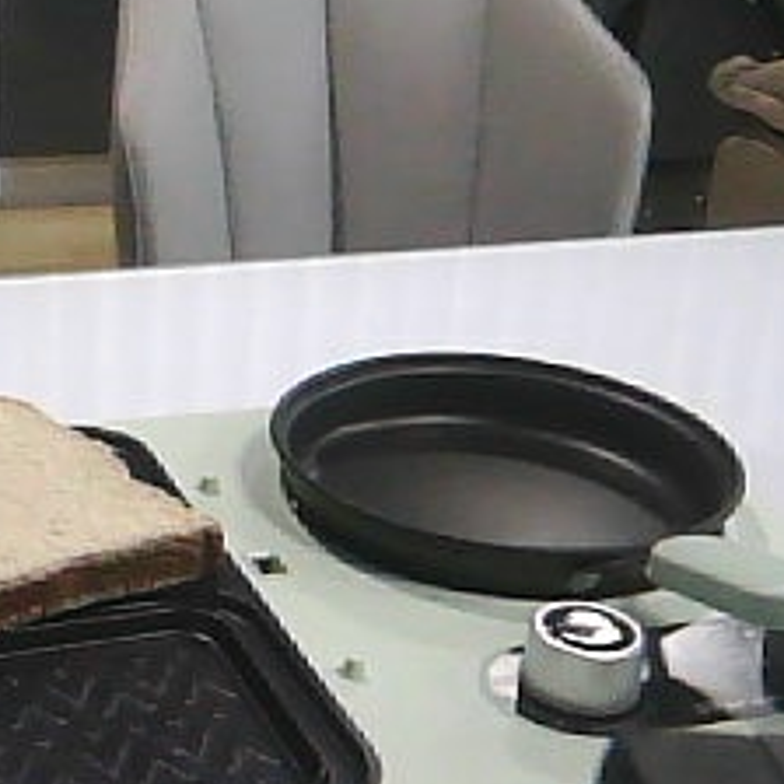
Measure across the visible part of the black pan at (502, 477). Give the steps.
True size ~ 16.7 cm
Edge pixels: (281, 474), (743, 474)
Size in pixels = 743 - 281 = 462 px
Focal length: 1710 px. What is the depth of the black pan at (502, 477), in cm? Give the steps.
Distance = focal length * true size / size in pixels = 1710 * 16.7 / 462 = 61.8 cm
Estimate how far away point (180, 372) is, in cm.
85.7
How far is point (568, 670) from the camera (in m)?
0.480
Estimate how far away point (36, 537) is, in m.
0.529
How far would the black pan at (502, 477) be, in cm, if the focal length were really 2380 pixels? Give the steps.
Distance = focal length * true size / size in pixels = 2380 * 16.7 / 462 = 86.0 cm
